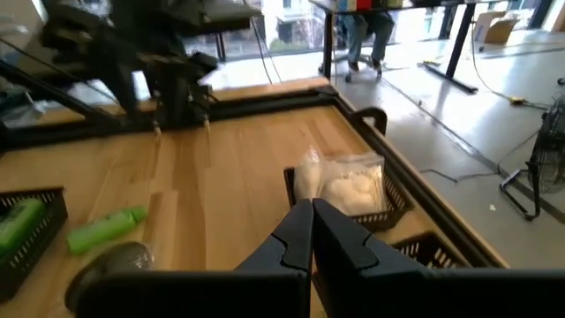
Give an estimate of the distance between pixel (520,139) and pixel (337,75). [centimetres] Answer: ~178.6 cm
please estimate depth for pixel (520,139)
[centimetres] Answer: ~207.3 cm
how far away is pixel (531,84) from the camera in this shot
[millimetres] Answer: ~2834 mm
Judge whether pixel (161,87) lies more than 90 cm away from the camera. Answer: no
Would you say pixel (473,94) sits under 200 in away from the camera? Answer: yes
